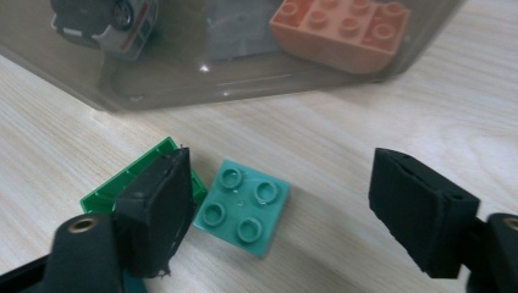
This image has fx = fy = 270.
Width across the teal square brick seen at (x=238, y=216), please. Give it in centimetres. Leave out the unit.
3.2

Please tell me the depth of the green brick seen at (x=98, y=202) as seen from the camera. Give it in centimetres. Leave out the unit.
11.6

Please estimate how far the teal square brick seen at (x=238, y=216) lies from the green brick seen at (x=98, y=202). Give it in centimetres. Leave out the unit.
6.3

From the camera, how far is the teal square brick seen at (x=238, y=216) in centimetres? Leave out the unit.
10.9

